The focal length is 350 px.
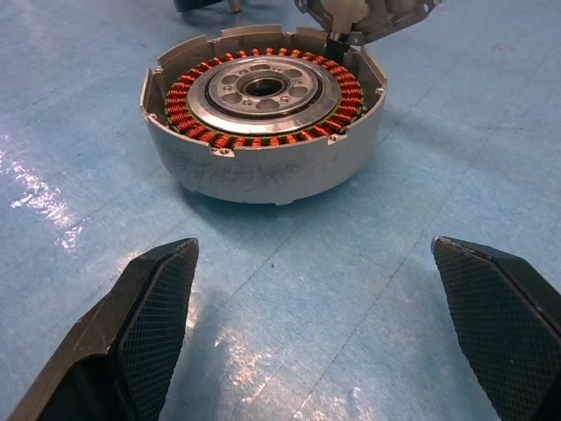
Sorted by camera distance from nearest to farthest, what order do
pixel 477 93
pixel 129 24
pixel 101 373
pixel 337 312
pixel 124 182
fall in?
pixel 101 373, pixel 337 312, pixel 124 182, pixel 477 93, pixel 129 24

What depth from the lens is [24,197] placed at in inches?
5.96

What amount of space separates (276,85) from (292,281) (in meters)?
0.08

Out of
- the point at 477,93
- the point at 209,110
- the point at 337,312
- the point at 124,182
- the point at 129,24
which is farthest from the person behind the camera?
the point at 129,24

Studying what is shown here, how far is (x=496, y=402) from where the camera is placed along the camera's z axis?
0.07 m

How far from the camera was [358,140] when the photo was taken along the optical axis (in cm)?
11.9

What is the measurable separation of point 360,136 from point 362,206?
0.03m

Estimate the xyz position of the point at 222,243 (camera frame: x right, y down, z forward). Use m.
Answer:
(-0.020, 0.012, 0.130)

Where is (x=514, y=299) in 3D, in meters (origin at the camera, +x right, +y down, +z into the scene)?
(0.047, 0.018, 0.067)

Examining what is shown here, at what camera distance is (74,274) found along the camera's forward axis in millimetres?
125

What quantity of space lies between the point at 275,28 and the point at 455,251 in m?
0.13

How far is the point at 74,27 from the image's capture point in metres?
0.26

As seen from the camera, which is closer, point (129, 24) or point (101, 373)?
point (101, 373)

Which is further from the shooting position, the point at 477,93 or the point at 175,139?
the point at 477,93

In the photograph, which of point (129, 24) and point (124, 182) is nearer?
point (124, 182)

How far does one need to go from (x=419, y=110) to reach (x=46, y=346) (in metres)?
0.19

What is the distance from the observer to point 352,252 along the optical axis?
0.408 ft

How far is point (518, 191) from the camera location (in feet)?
0.46

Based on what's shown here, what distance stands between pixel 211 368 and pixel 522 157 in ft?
0.50

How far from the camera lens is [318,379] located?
98 mm

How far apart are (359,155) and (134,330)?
0.09m

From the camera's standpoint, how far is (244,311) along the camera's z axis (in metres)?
0.11

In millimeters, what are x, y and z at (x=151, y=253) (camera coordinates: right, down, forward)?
(-30, 10, 84)
